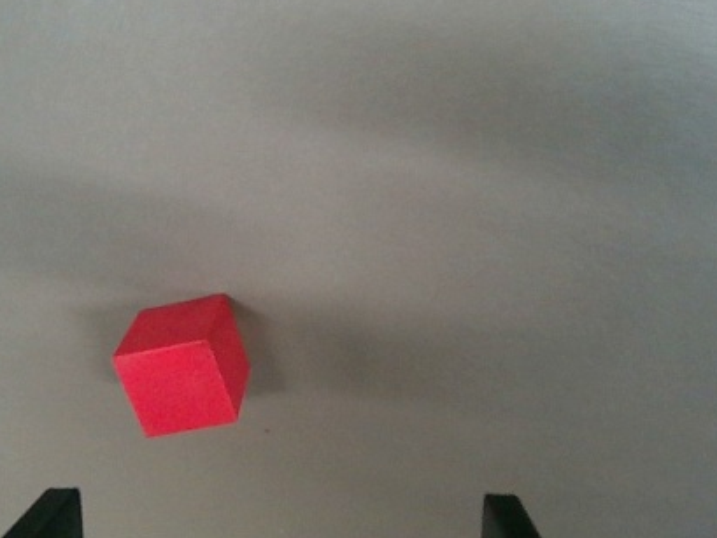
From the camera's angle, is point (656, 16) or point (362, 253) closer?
point (656, 16)

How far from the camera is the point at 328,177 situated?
22.3 centimetres

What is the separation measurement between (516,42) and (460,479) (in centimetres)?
16.6

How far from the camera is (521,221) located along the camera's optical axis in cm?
22.7

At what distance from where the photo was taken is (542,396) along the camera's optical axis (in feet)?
0.84

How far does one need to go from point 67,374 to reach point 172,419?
0.06 m

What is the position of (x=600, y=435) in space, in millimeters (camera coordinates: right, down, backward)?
(92, 64, -263)

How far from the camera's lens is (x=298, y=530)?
0.29 metres

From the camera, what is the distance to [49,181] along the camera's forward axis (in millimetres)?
225

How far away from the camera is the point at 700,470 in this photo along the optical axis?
0.879 feet

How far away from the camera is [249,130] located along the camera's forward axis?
217 mm

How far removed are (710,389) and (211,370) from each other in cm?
18.0

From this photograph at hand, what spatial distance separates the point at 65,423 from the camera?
0.873 ft

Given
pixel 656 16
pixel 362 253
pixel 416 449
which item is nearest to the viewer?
pixel 656 16

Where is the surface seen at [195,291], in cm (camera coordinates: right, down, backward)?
(-5.9, 0.8, -24.2)

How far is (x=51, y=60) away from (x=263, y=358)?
0.12 metres

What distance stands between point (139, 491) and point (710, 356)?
0.23m

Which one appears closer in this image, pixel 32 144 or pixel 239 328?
pixel 32 144

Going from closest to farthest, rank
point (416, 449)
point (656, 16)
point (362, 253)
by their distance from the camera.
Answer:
point (656, 16)
point (362, 253)
point (416, 449)

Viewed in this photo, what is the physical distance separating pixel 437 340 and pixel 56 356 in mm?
144

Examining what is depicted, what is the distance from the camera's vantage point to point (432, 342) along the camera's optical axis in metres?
0.25

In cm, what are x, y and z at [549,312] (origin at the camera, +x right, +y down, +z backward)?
(6.7, 1.5, -24.1)

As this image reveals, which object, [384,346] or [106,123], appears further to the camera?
[384,346]
